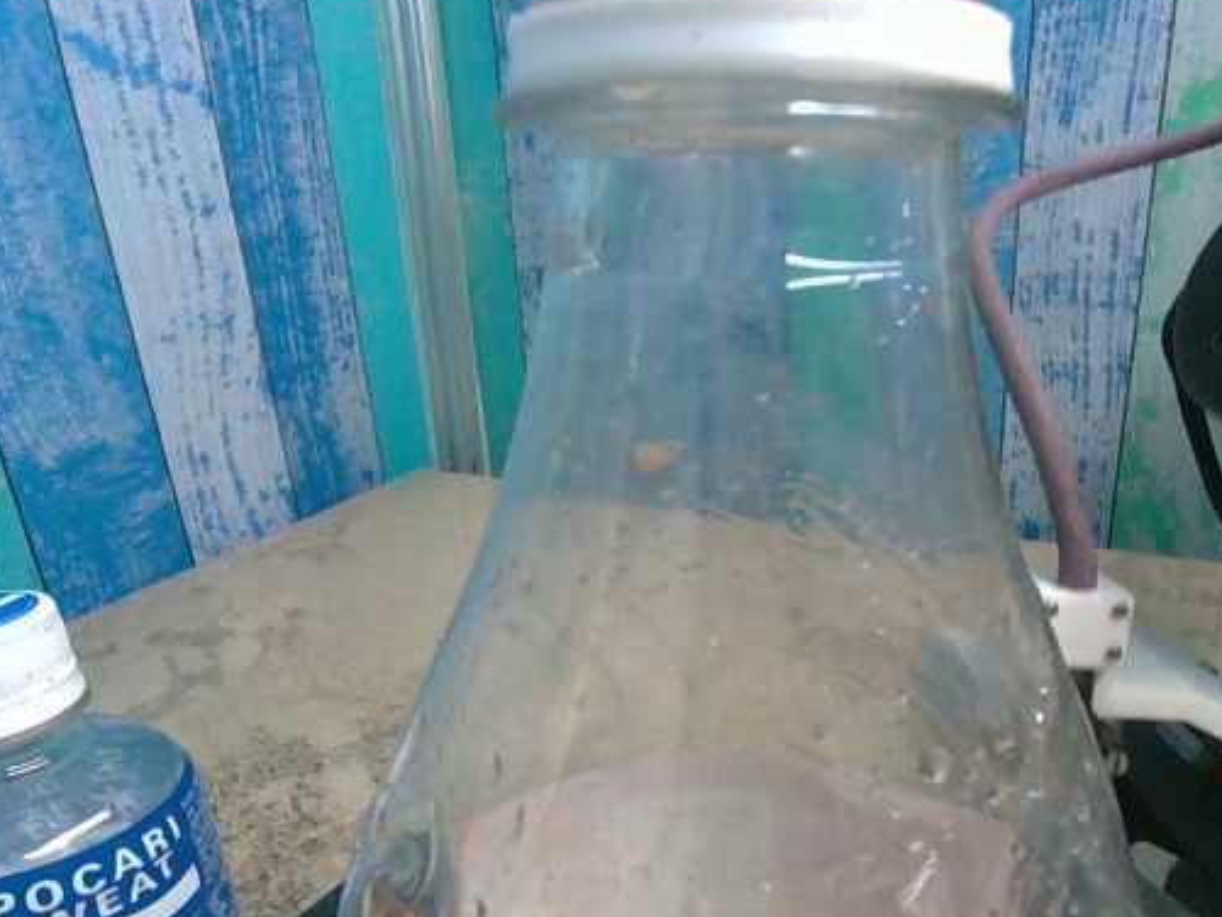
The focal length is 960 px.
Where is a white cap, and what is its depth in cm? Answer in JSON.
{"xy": [13, 676], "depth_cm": 17.9}
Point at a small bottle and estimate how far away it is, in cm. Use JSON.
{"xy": [89, 896], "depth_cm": 18.0}
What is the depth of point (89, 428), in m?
0.569
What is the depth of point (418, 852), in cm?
6.6
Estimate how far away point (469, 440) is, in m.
0.854
